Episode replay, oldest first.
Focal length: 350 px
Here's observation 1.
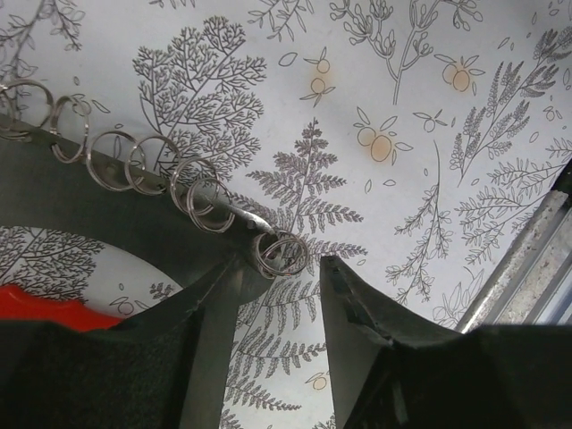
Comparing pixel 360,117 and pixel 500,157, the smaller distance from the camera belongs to pixel 360,117.
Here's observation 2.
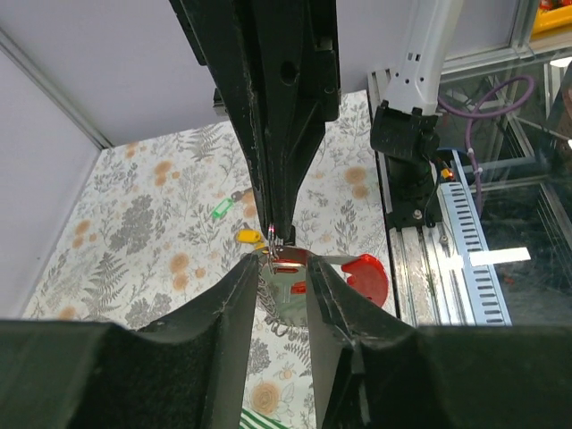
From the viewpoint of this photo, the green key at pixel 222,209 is 67.6 cm away.
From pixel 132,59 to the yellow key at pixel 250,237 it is 50.8 cm.
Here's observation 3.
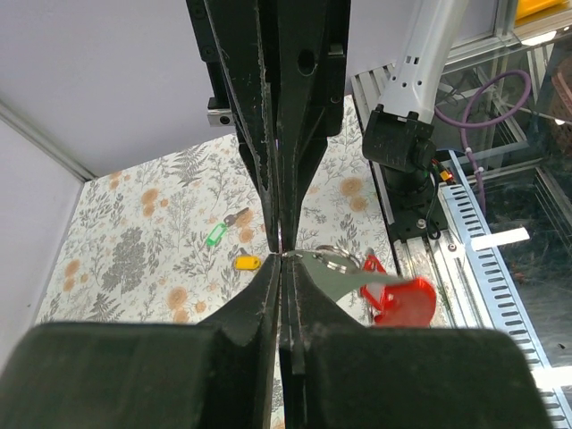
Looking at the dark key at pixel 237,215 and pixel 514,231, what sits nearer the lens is pixel 514,231.
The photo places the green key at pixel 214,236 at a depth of 64.4 cm.
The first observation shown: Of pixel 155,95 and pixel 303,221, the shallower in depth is pixel 155,95.
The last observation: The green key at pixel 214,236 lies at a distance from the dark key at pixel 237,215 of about 5.7 cm.
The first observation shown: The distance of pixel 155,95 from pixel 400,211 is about 12.7 cm.
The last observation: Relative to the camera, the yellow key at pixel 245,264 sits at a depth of 58.1 cm.
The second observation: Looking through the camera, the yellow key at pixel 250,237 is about 60.7 cm away.
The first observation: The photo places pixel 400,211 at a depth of 18.0 cm.
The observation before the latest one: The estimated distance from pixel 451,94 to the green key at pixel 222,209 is 51.6 cm.
